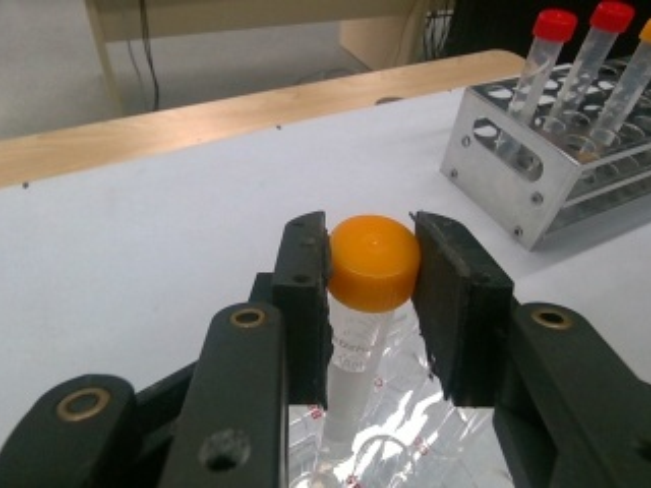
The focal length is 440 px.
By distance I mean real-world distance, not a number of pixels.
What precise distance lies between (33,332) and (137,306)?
0.052 meters

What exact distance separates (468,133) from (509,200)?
2.27 inches

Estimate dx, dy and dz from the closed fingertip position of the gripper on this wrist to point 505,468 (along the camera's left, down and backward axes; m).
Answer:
(-0.072, 0.100, -0.088)

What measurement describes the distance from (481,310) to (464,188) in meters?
0.294

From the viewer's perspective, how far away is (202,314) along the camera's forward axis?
247 mm

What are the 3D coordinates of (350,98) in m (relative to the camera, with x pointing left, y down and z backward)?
(-0.028, -0.159, -0.484)

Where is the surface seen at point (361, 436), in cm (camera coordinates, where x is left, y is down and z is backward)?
(-1.6, 8.8, -20.3)

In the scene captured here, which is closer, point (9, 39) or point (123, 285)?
point (123, 285)

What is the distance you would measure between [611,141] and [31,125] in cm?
183.6

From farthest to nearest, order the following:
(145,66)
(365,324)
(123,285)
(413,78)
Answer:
(145,66)
(413,78)
(123,285)
(365,324)

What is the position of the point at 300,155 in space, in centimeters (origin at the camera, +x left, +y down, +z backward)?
(2.1, -7.3, -36.4)

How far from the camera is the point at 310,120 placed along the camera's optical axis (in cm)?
40.3

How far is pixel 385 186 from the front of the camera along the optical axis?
1.127 ft

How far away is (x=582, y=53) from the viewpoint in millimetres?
287

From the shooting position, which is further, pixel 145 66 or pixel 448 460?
pixel 145 66

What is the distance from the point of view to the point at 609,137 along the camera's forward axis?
277mm

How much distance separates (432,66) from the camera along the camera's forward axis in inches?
22.08

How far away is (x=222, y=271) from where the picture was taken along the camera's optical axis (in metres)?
0.271

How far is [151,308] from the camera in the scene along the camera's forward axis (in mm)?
248

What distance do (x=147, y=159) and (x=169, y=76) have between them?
180.6 cm

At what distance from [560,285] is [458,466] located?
14.4cm

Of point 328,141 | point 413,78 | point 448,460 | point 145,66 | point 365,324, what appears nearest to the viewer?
point 365,324

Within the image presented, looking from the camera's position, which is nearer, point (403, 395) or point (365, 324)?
point (365, 324)

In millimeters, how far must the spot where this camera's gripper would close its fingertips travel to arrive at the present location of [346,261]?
23

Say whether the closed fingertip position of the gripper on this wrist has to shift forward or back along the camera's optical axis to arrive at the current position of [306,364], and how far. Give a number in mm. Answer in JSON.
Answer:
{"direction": "back", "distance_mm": 36}

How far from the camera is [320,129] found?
39.5cm

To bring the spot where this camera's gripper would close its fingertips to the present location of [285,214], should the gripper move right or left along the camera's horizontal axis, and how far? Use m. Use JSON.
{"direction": "left", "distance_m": 0.038}
